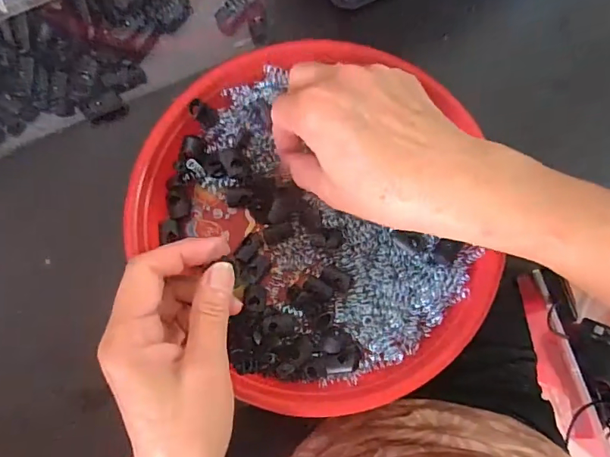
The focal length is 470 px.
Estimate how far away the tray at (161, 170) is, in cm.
31.4
